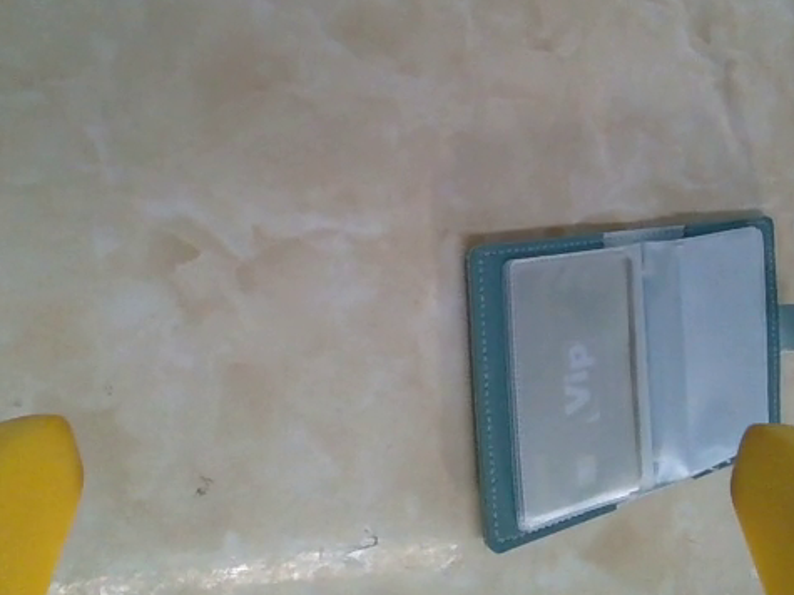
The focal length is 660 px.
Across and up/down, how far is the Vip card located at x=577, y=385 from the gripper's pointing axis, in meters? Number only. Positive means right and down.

(+0.061, +0.085)

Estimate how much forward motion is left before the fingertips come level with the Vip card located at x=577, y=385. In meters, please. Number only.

0.115

